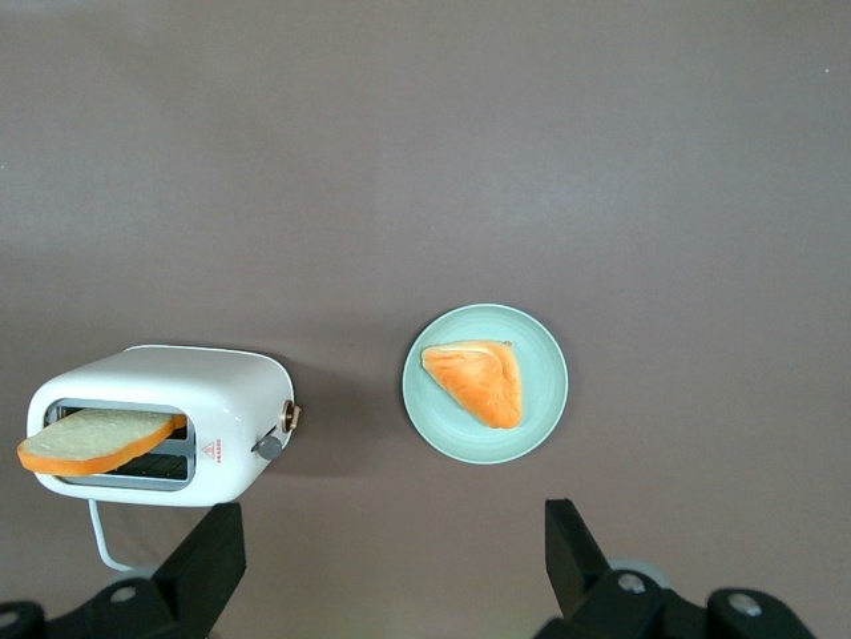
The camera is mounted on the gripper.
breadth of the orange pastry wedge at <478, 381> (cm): 10.0
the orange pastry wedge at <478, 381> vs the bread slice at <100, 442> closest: bread slice
